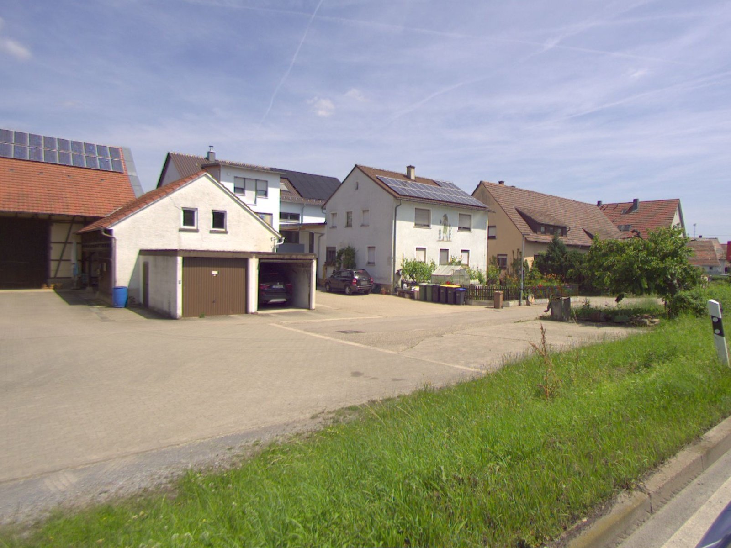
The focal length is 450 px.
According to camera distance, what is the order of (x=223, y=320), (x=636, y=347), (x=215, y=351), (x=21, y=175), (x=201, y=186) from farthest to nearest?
(x=21, y=175)
(x=201, y=186)
(x=223, y=320)
(x=215, y=351)
(x=636, y=347)

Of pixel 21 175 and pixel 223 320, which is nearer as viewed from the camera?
pixel 223 320

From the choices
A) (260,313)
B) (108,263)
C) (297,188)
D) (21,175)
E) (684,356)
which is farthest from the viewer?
(297,188)

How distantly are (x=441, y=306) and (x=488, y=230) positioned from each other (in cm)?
1520

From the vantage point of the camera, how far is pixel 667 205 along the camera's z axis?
63773 mm

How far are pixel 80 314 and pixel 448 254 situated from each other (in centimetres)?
2439

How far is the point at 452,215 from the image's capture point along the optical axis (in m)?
35.0

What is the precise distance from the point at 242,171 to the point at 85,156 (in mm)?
10942

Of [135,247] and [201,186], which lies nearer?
[135,247]

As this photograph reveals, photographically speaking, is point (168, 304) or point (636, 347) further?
point (168, 304)

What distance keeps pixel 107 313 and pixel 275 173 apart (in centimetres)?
2199

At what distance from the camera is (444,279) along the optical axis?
29710 millimetres

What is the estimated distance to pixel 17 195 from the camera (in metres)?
28.2

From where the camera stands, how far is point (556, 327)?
15778 millimetres

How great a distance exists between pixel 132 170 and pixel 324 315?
24.6 m

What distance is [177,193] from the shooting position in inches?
897

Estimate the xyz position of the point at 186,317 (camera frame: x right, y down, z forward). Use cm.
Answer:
(-670, 158, 1745)

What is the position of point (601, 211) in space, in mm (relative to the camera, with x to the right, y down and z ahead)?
(31515, -8053, 58665)

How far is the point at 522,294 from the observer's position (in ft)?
85.7

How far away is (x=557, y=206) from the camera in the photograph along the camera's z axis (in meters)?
50.9

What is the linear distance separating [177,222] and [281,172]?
16.8 metres

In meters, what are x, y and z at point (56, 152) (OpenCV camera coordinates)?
(-21.73, -8.25, 33.13)

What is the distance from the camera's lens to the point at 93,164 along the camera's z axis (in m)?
33.9
